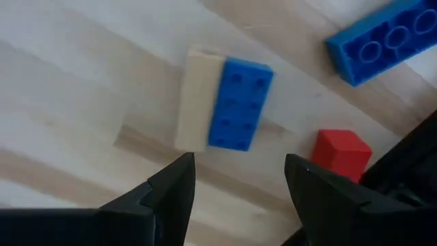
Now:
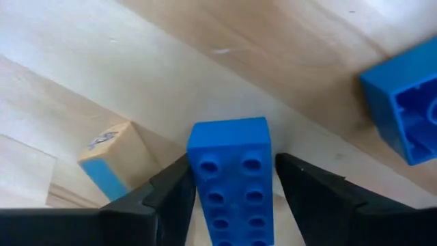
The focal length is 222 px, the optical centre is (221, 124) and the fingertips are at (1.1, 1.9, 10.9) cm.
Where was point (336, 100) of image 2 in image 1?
[314, 57]
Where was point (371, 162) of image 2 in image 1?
[337, 98]
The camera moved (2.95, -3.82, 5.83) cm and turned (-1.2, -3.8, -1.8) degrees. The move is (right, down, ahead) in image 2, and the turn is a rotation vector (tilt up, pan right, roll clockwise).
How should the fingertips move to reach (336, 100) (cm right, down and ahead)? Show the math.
Match in image 1: (314, 57)
Lens distortion: small
Corrected for the turn = (314, 57) rotated by (1.2, 3.8, 1.8) degrees = (335, 53)
Parallax in y = 53 − 100 = -47 px
Pixels from centre = 53 − 124 = -71 px
Depth = (focal length × move down − pixels from centre × move ahead) ÷ parallax = (222 × (-3.82) − (-71) × 5.83) ÷ (-47) = (-848.04 − (-413.93)) ÷ (-47) = -434.11 ÷ (-47) = 9.2 cm
Right of the camera = (x − centre x) × depth ÷ focal length = (336 − 221) × 9.2 ÷ 222 = 4.8 cm
Down from the camera = (y − centre y) × depth ÷ focal length = (100 − 124) × 9.2 ÷ 222 = -1.0 cm
Offset = (right, down, depth) − fingertips = (4.8, -1.0, 9.2) − (1.1, 1.9, 10.9) = (3.7, -2.9, -1.7) cm
Is that point where the fingertips would close? no
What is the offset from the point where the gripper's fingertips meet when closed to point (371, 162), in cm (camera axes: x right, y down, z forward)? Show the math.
Match in image 1: (337, 98)
Lens distortion: small
Corrected for the turn = (337, 98) rotated by (1.2, 3.8, 1.8) degrees = (358, 96)
Parallax in y = 96 − 162 = -66 px
Pixels from centre = 96 − 124 = -28 px
Depth = (focal length × move down − pixels from centre × move ahead) ÷ parallax = (222 × (-3.82) − (-28) × 5.83) ÷ (-66) = (-848.04 − (-163.24)) ÷ (-66) = -684.8 ÷ (-66) = 10.4 cm
Right of the camera = (x − centre x) × depth ÷ focal length = (371 − 221) × 10.4 ÷ 222 = 7.0 cm
Down from the camera = (y − centre y) × depth ÷ focal length = (162 − 124) × 10.4 ÷ 222 = 1.8 cm
Offset = (right, down, depth) − fingertips = (7.0, 1.8, 10.4) − (1.1, 1.9, 10.9) = (5.9, -0.1, -0.5) cm
Is that point where the fingertips would close? no
